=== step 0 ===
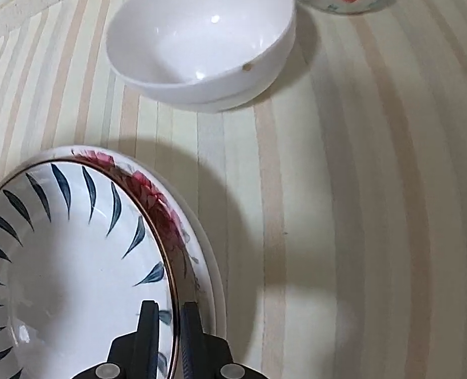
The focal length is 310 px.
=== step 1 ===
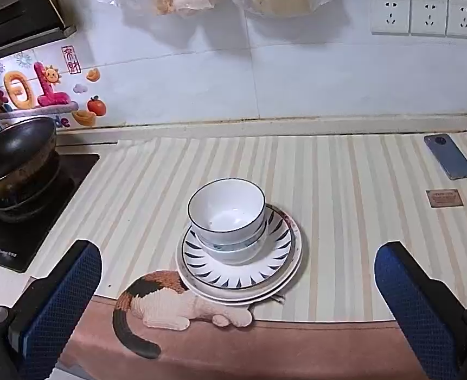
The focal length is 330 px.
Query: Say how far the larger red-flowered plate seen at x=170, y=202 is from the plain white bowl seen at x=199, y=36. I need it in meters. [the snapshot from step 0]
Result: Approximately 0.132 m.
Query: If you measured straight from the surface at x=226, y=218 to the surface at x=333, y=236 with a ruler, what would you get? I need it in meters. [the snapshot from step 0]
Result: roughly 0.061 m
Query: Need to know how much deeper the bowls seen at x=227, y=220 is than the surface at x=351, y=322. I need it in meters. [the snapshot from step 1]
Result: The bowls seen at x=227, y=220 sits 0.092 m further back.
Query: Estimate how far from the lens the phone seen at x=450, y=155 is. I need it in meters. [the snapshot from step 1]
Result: Close to 0.628 m.
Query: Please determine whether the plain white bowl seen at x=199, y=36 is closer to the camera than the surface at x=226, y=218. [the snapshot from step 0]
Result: No
